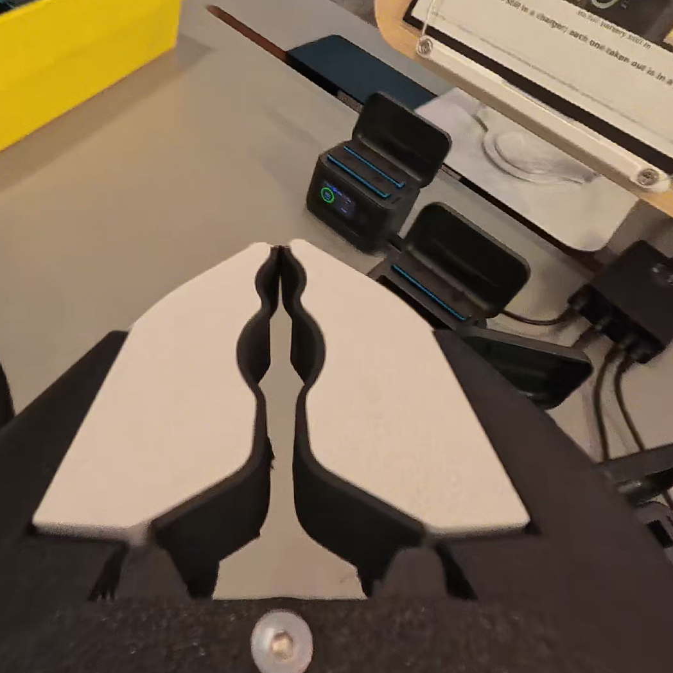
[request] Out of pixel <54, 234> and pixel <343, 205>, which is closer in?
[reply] Pixel <54, 234>.
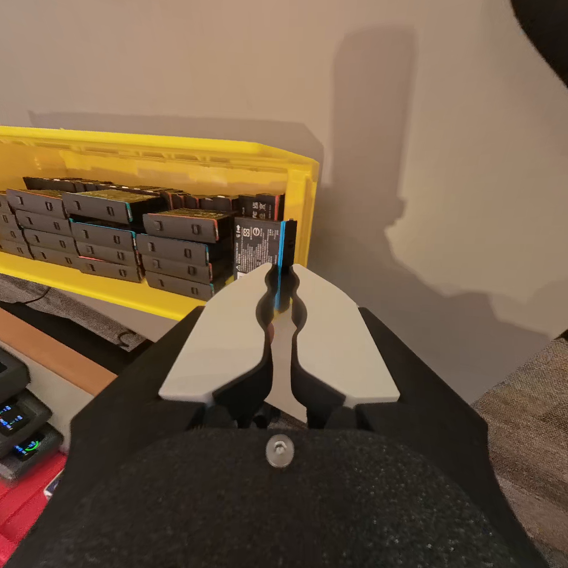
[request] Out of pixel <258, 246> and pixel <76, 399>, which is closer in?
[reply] Pixel <258, 246>.
